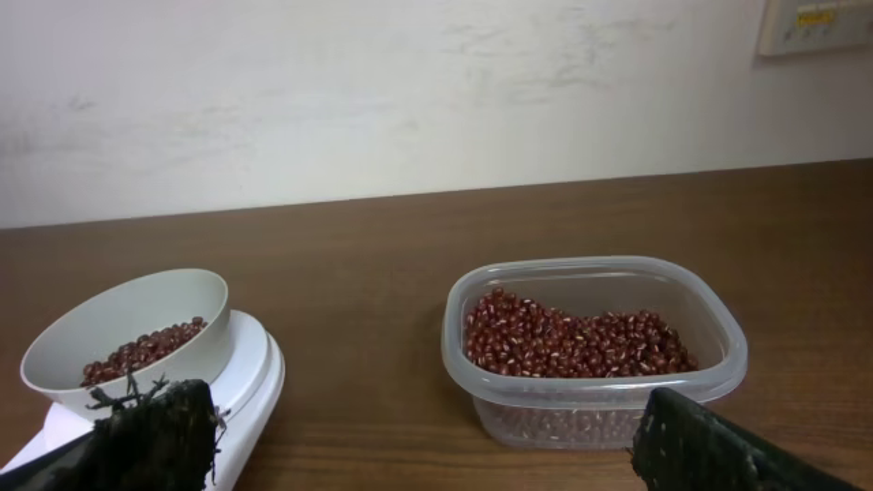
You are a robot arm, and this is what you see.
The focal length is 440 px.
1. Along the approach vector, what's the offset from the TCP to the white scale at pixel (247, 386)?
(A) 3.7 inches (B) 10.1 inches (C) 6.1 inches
C
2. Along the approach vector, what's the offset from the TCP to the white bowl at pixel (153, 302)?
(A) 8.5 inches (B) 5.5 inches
A
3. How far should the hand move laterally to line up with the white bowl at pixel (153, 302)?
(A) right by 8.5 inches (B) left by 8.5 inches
B
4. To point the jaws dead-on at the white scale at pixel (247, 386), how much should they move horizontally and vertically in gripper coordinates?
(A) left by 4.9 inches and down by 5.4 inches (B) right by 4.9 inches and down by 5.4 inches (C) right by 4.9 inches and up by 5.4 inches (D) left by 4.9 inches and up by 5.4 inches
A
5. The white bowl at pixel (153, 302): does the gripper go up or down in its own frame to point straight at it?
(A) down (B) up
A
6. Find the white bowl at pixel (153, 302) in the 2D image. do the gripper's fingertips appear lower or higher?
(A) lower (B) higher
A
